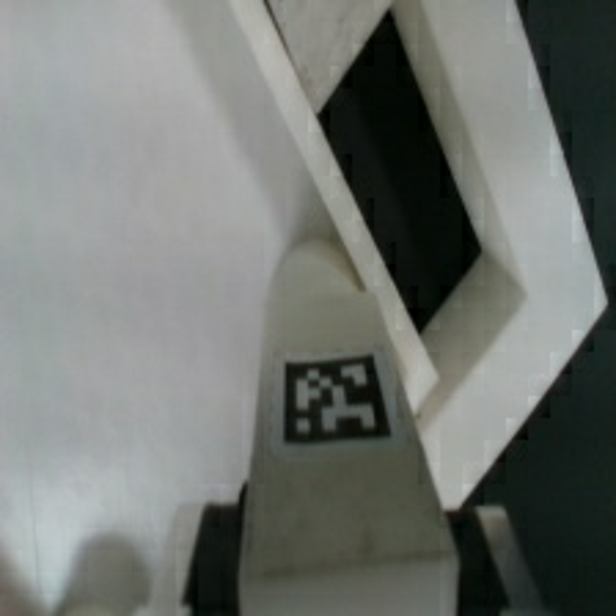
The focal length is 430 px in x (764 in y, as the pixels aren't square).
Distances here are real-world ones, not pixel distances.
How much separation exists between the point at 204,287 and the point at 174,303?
0.01m

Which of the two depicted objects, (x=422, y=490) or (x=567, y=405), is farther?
(x=567, y=405)

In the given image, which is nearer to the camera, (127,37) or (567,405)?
(127,37)

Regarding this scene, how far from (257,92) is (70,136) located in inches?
2.27

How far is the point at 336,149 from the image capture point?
0.476ft

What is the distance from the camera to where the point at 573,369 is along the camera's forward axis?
0.17 meters

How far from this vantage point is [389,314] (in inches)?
5.02

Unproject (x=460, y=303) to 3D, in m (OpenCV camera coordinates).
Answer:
(0.052, 0.000, 0.153)

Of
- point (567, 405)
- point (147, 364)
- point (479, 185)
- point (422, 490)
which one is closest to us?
point (422, 490)

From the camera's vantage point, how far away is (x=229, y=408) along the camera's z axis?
15.5cm

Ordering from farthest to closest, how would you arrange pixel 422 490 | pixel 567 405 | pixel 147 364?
pixel 567 405 → pixel 147 364 → pixel 422 490

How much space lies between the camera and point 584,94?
15.1cm

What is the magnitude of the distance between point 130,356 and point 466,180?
0.12 m

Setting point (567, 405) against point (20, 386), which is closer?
point (20, 386)

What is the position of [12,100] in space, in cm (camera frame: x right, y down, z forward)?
(-9.0, -3.4, 13.0)

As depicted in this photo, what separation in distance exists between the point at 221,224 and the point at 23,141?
0.06 metres

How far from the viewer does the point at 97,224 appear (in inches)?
5.49

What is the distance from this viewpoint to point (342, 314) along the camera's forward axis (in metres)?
0.10

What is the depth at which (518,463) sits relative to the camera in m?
0.17

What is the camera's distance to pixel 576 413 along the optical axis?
174 millimetres

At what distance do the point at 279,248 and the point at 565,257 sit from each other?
0.288 feet

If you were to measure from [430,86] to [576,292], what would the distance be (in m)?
0.06

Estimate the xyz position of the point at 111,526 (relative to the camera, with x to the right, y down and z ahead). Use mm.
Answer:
(-73, 46, 159)
